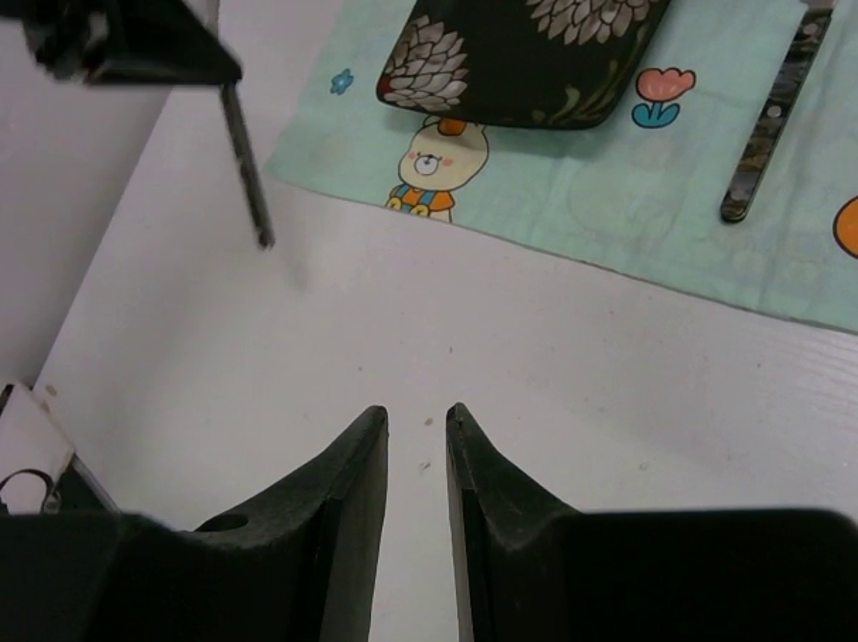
How far left or right of the fingertips is the knife seen at x=746, y=187? Best guess: 15.9 centimeters to the right.
Tell me the gap between the fingertips and the placemat seen at x=620, y=197. 22.1 centimeters from the fingertips.
To get my fingers lined up with the dark floral plate seen at x=487, y=62, which way and how far do I move sideways? That's 4.2 centimeters to the right.
Tell me whether the jaws would still fall short of the dark floral plate seen at x=487, y=62 once pushed 67 centimeters along their axis. (yes/no) No
How far is it, along the gripper's heading, from the fingertips to the knife seen at x=746, y=187? 15.2 centimeters ahead.
